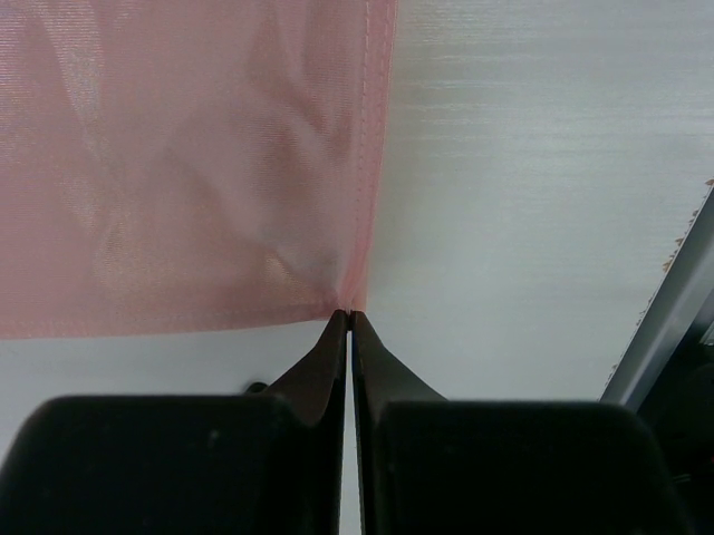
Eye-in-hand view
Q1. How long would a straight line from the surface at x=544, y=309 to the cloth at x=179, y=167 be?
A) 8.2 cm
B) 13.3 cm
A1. B) 13.3 cm

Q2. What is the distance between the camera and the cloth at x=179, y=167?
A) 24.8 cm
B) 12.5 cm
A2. B) 12.5 cm

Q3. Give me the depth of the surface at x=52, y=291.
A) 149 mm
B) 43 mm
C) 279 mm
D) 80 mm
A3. A) 149 mm

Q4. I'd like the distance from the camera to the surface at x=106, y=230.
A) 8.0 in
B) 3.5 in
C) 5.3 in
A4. C) 5.3 in

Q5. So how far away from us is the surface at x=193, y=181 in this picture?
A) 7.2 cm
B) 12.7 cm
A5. B) 12.7 cm

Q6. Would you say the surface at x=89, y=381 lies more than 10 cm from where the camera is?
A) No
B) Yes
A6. B) Yes

